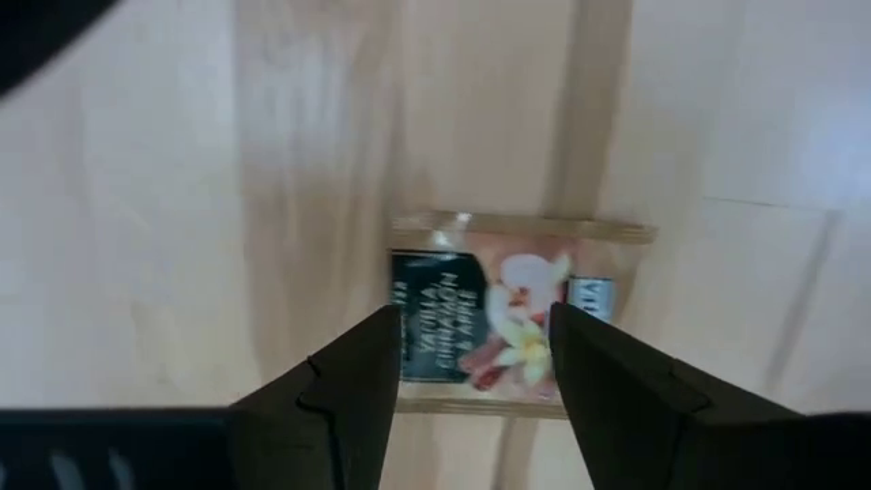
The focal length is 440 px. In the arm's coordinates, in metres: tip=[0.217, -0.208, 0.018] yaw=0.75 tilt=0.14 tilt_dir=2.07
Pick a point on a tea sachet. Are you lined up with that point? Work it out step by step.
Tea sachet: pixel (501, 327)
Spot straight below the gripper: (468, 291)
Error right in the image: about 0.010 m
Error up in the image: about -0.012 m
Image right, in the arm's axes = (cos(yaw), sin(yaw)) = (cos(0.75), sin(0.75)) = (0.732, 0.682)
Image up, in the arm's axes = (-sin(yaw), cos(yaw)) = (-0.682, 0.732)
Move = error right * image right + error up * image up = 0.010 * (0.732, 0.682) + (-0.012) * (-0.682, 0.732) = (0.016, -0.002) m
New position = tip + move = (0.217, -0.208) + (0.016, -0.002) = (0.233, -0.210) m
Distance to move = sqrt(0.016^2 + (-0.002)^2) = 0.016 m
Lined up (within 0.02 m)? 0.016 < 0.02, so yes
